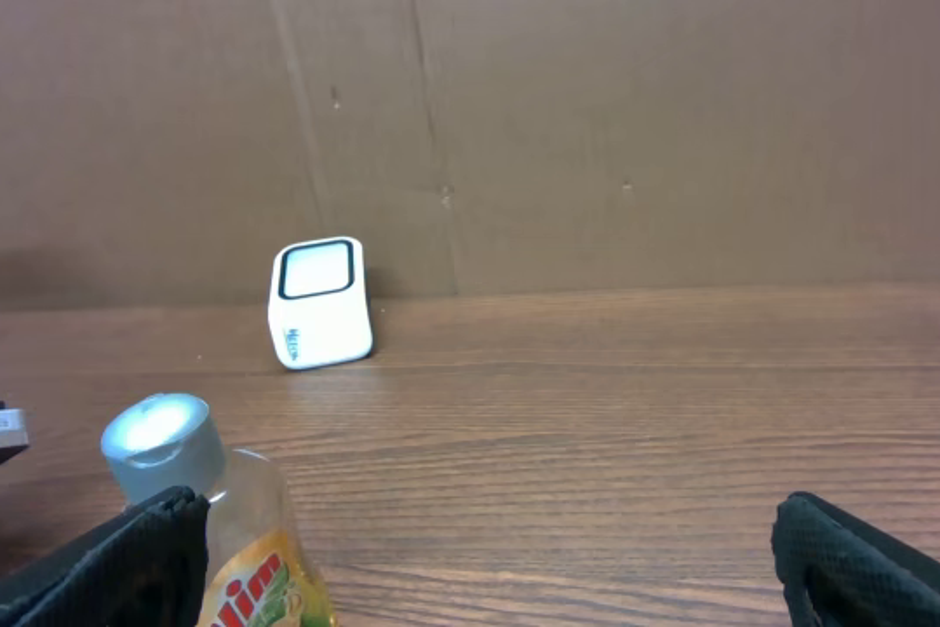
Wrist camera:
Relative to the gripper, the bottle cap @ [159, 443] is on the left.
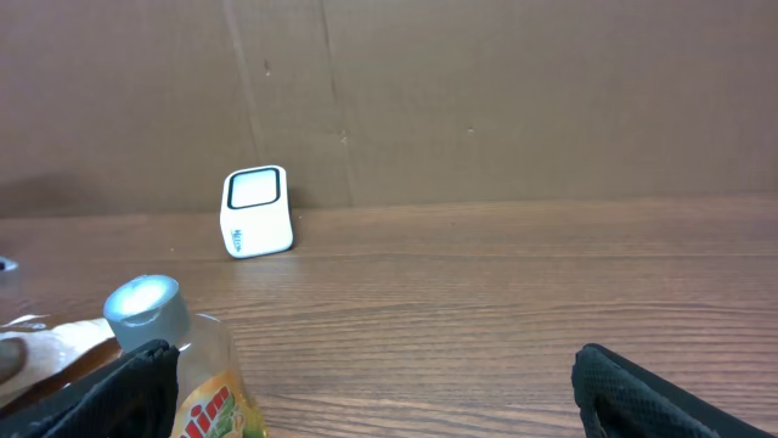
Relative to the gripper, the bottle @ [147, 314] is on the left.
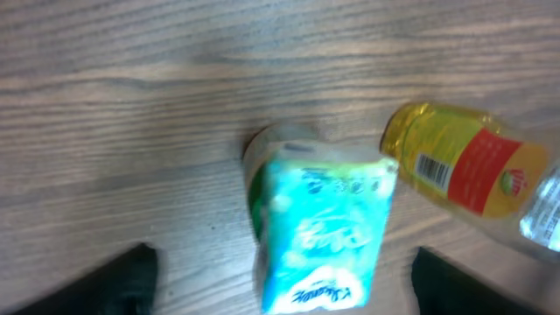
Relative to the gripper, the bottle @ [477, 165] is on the right.
